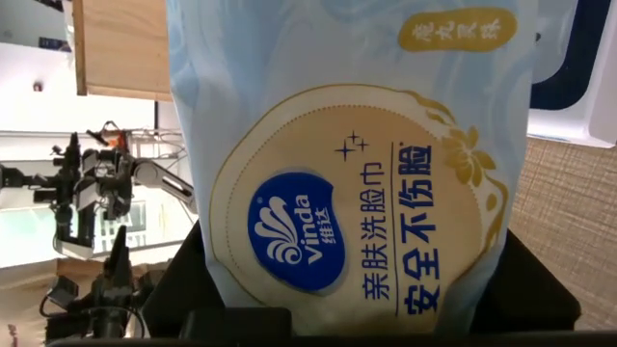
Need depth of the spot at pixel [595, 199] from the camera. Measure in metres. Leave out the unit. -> 0.183
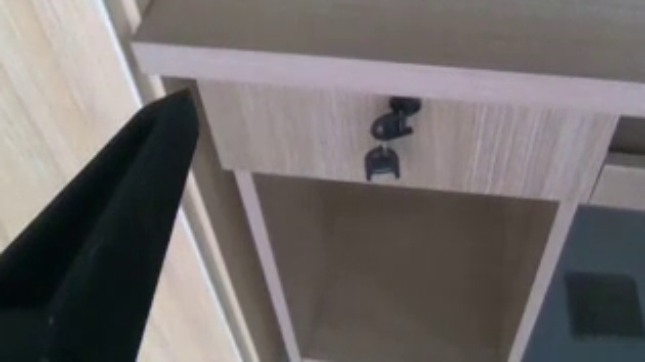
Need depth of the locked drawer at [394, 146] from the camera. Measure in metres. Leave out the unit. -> 0.486
